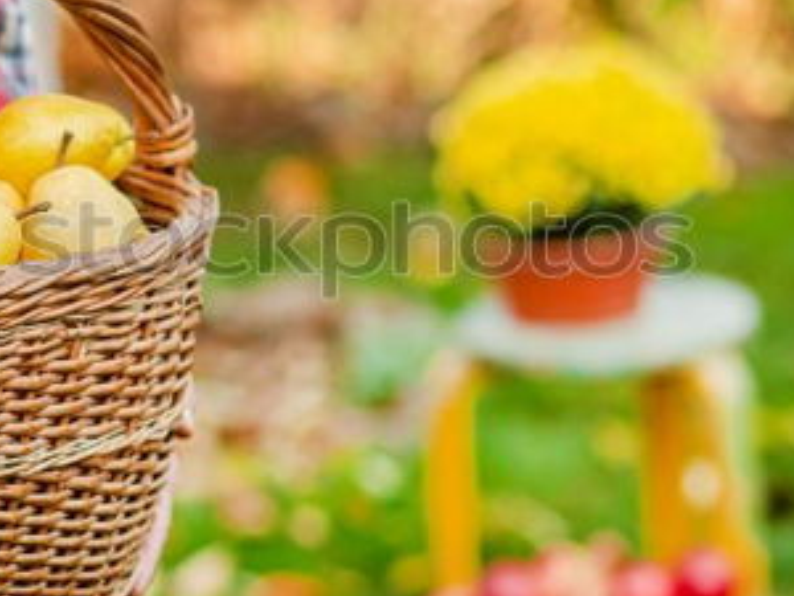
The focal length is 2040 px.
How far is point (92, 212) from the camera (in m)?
1.49
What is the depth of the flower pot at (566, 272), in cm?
331.2
